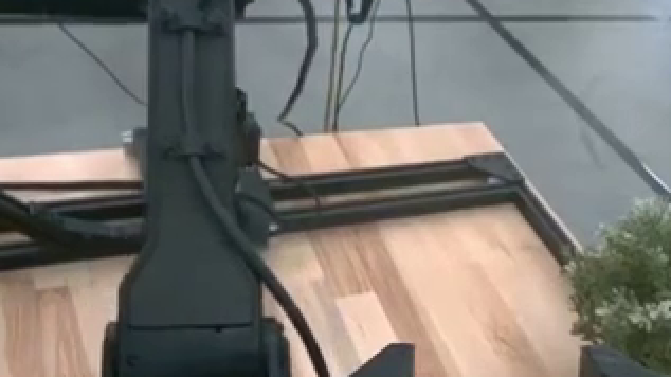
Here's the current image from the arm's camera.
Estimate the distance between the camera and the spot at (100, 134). 238 centimetres
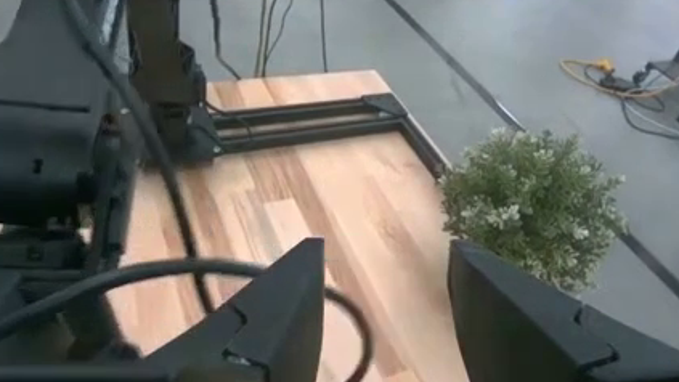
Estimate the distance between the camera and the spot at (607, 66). 306 centimetres
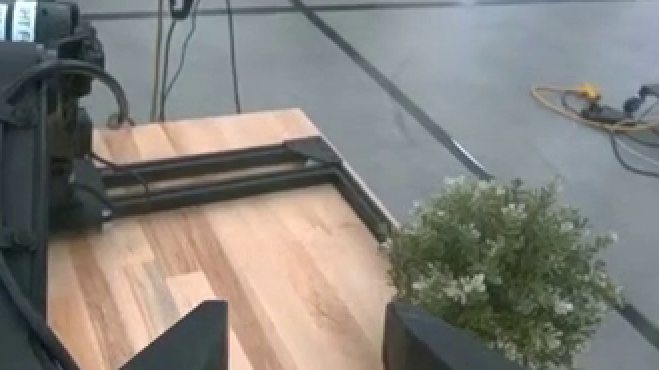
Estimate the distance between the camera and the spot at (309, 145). 91 centimetres
